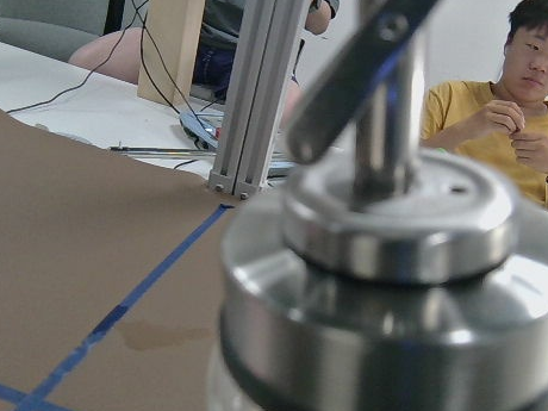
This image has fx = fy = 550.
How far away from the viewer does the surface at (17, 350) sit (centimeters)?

38.2 cm

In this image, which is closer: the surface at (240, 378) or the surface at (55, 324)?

The surface at (240, 378)

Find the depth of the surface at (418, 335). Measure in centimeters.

14.9 cm

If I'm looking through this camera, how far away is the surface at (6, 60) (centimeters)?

140.1 cm

